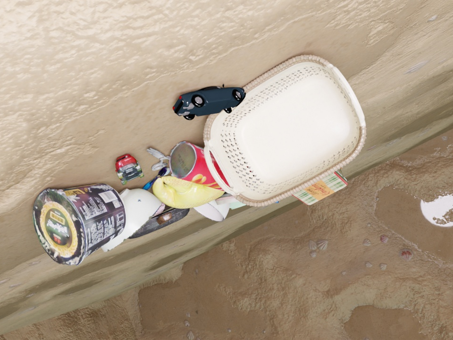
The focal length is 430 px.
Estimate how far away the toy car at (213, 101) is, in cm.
62.7
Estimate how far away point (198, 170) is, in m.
0.826
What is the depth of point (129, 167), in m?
0.733
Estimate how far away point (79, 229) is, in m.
0.705
